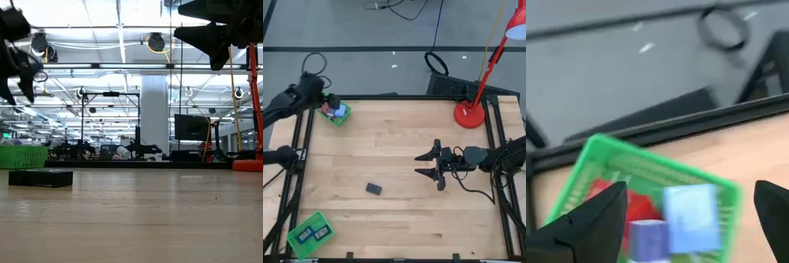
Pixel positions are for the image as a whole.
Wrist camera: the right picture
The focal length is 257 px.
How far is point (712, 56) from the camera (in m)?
1.348
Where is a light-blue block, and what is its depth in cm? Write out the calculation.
Pixel: (689, 217)
Edge pixels: (687, 185), (693, 251)
Span in pixels = sqrt((693 - 687)^2 + (251 - 185)^2) = 66 px
Real span: about 5.4 cm
Distance from the camera = focal length * real span / span in pixels = 257 * 5.4 / 66 = 21.0 cm
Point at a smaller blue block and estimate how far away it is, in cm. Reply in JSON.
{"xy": [647, 241], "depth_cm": 19.6}
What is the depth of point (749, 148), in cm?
30.3
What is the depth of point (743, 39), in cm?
141.1
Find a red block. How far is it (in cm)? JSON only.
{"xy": [636, 209], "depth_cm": 22.5}
